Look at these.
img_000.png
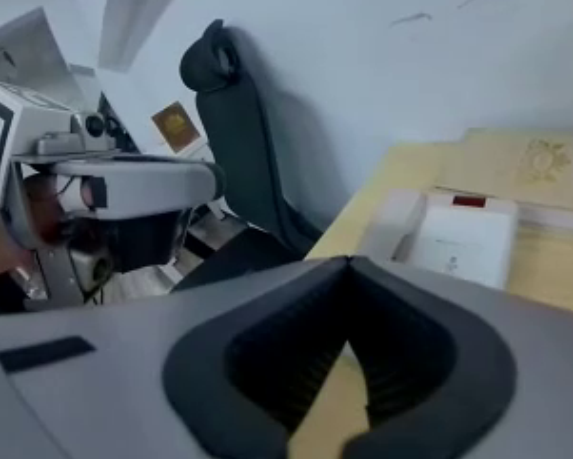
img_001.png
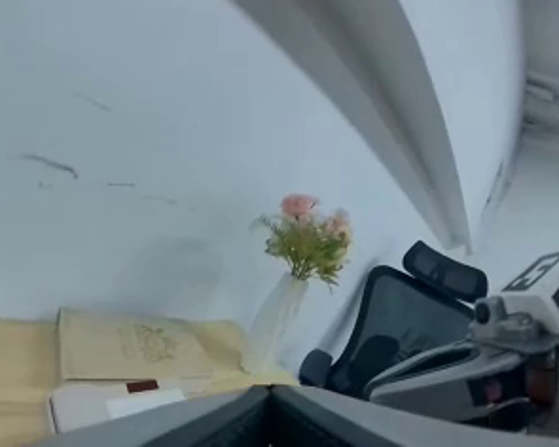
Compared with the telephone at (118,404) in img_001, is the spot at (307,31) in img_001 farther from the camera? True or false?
true
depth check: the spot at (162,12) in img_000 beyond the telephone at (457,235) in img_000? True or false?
true
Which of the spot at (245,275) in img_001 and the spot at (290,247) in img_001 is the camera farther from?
the spot at (245,275) in img_001
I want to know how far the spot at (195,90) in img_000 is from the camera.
89.7 centimetres
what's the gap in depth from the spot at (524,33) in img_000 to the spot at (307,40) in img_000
30.2 centimetres
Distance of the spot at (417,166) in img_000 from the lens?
49.7 centimetres
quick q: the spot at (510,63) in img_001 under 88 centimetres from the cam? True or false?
false
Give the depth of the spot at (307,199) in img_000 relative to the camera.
114.4 centimetres
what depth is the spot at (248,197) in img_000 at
91.4 centimetres
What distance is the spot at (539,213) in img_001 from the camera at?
247.1 centimetres
